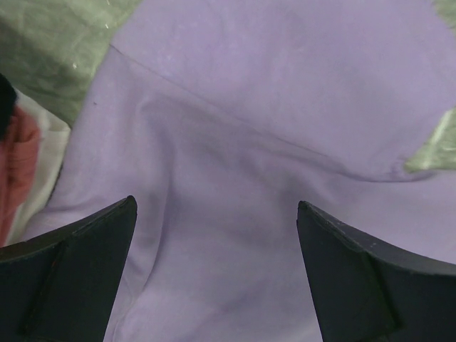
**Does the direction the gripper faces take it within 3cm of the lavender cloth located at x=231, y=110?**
yes

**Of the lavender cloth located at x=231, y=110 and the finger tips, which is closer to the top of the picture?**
the lavender cloth located at x=231, y=110

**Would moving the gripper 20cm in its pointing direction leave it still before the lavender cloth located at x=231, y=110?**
no

